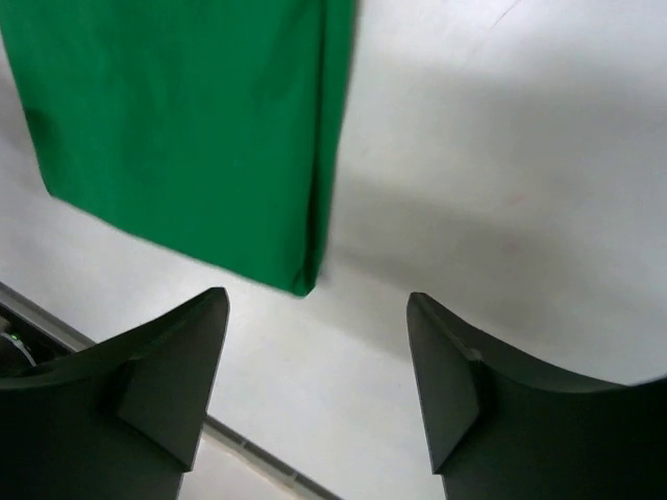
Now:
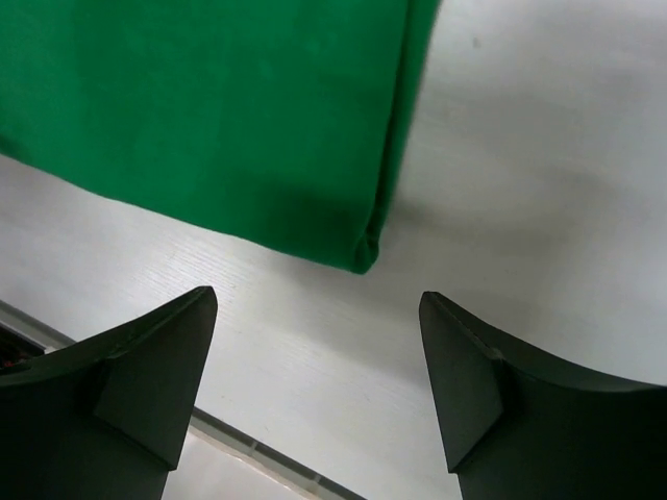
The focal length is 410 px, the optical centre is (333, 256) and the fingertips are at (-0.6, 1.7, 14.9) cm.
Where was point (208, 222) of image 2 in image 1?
[198, 252]
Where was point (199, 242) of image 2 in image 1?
[196, 271]
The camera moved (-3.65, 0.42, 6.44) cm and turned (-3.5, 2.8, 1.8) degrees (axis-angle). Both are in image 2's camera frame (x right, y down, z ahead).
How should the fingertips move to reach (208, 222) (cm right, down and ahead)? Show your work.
Match in image 1: (198, 252)
Lens distortion: small
Without the rotation = (198, 252) rotated by (3.5, -2.8, -1.8) degrees = (175, 231)
Parallax in x = 175 − 208 = -33 px
Pixels from centre = 175 − 333 = -158 px
Depth = (focal length × move right − pixels from centre × move ahead) / parallax = (410 × (-3.65) − (-158) × 6.44) / (-33) = (-1496.5 − (-1017.52)) / (-33) = -478.98 / (-33) = 14.5 cm
Right of the camera = (x − centre x) × depth / focal length = (208 − 333) × 14.5 / 410 = -4.4 cm
Down from the camera = (y − centre y) × depth / focal length = (222 − 256) × 14.5 / 410 = -1.2 cm
From the fingertips = (right, down, depth) − fingertips = (-4.4, -1.2, 14.5) − (-0.6, 1.7, 14.9) = (-3.8, -2.9, -0.4) cm
If I closed now, would that point be between the fingertips? no
